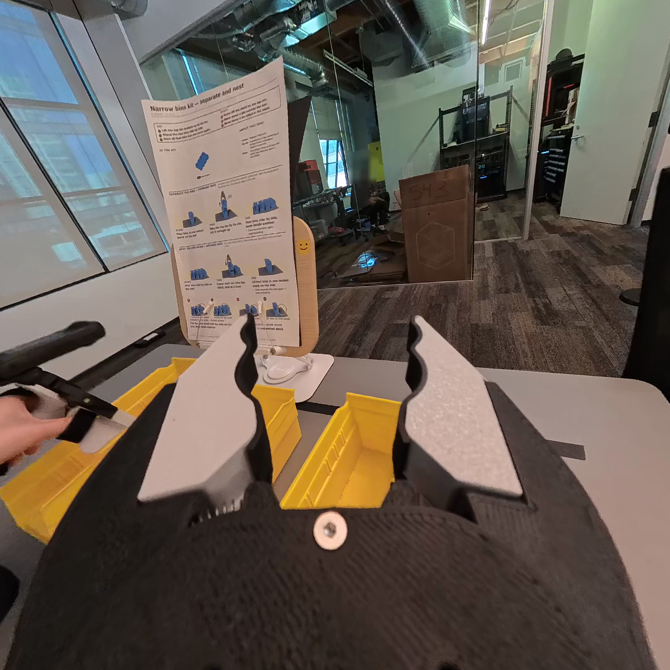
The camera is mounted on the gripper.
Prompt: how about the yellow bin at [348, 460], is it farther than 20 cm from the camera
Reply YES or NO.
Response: YES

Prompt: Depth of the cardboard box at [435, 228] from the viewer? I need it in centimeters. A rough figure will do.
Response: around 249 cm

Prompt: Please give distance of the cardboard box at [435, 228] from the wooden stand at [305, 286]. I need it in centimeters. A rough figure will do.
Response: around 240 cm

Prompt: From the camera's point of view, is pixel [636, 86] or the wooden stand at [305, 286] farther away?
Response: pixel [636, 86]

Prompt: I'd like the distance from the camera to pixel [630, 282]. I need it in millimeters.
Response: around 2006 mm

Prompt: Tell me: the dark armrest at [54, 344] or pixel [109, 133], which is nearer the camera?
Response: the dark armrest at [54, 344]

